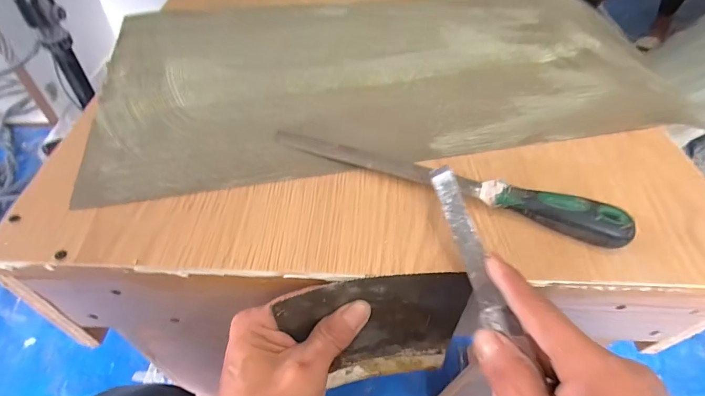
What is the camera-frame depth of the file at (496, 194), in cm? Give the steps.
Opposite edges: (283, 131), (629, 243)
Physical size across the line of sight ≈ 31.1 cm
Size in pixels = sqrt((629 - 283)^2 + (243 - 131)^2) = 364 px
Focal length ≈ 380 px
Distance = focal length * physical size / size in pixels = 380 * 31.1 / 364 = 32.5 cm
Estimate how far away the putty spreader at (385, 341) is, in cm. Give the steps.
Opposite edges: (277, 328), (471, 290)
Physical size across the line of sight ≈ 15.1 cm
Size in pixels = sqrt((471 - 277)^2 + (328 - 290)^2) = 198 px
Distance = focal length * physical size / size in pixels = 380 * 15.1 / 198 = 29.0 cm
